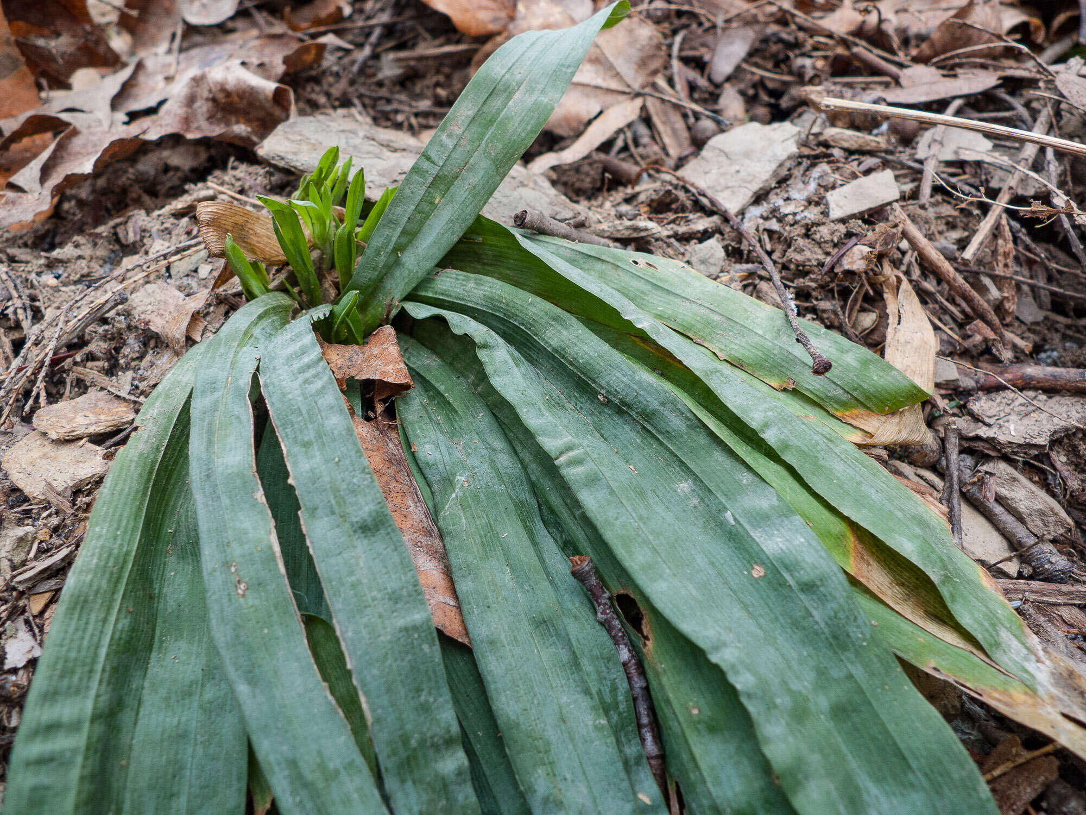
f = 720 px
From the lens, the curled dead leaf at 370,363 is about 26.0cm away.
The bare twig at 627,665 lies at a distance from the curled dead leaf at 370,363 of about 13.5cm.
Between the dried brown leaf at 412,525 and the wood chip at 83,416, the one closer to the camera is the dried brown leaf.
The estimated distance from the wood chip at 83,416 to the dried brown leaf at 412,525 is 14.2cm.
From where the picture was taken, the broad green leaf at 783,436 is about 23.1cm away.
